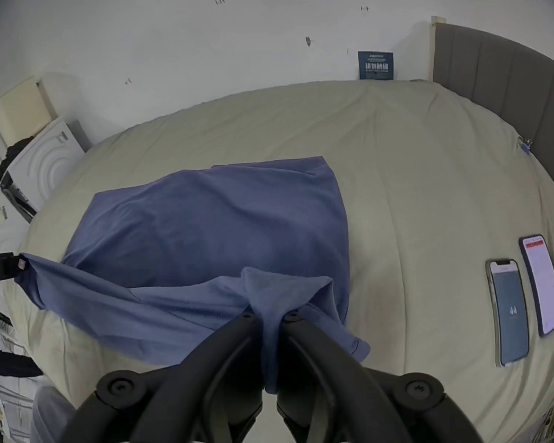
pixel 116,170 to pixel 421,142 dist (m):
0.858
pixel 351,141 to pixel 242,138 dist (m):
0.254
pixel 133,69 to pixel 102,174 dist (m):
0.693
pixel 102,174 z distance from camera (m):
0.568
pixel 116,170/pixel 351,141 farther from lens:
pixel 116,170
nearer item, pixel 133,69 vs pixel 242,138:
pixel 242,138
